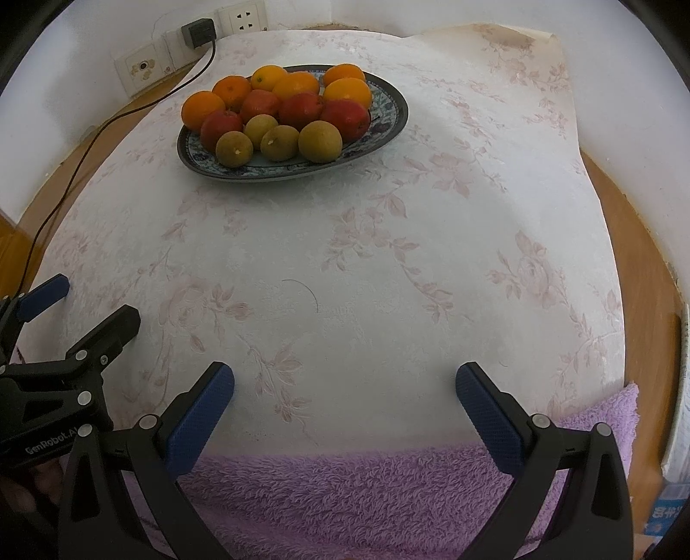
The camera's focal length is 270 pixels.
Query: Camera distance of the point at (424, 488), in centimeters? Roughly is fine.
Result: Around 9 centimeters
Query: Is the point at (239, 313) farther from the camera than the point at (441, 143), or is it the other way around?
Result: The point at (441, 143)
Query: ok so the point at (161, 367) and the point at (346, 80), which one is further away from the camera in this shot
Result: The point at (346, 80)
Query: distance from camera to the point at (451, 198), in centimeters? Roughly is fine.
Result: Around 15 centimeters
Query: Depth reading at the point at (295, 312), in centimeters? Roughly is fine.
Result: Around 12 centimeters
